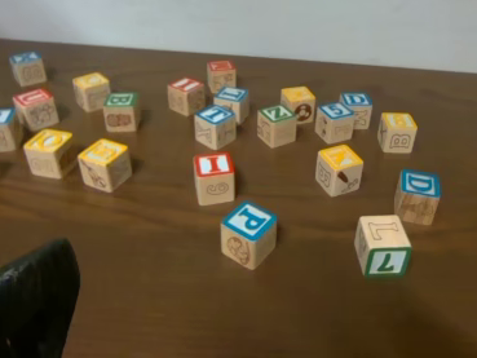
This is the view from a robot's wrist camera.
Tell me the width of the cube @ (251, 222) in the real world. Best guess: 4.3cm.
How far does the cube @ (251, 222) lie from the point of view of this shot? 29.3cm or so.
